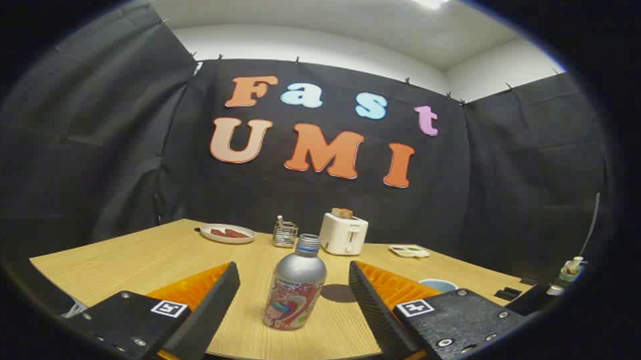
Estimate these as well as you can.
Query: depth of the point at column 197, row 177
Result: 33.1 inches
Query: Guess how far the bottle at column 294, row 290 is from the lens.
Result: 8.7 inches
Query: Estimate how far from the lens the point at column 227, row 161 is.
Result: 34.0 inches
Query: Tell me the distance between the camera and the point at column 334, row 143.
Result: 36.6 inches
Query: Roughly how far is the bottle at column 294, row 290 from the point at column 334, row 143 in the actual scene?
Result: 30.9 inches
